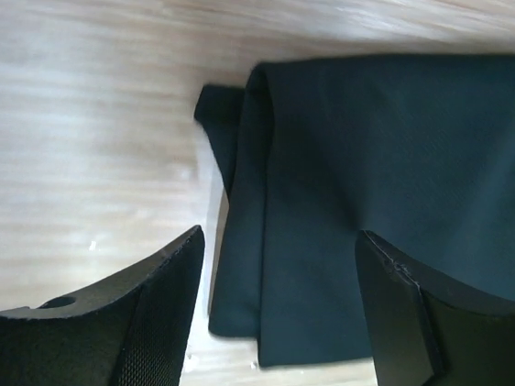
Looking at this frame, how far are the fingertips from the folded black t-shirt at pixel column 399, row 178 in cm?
6.9
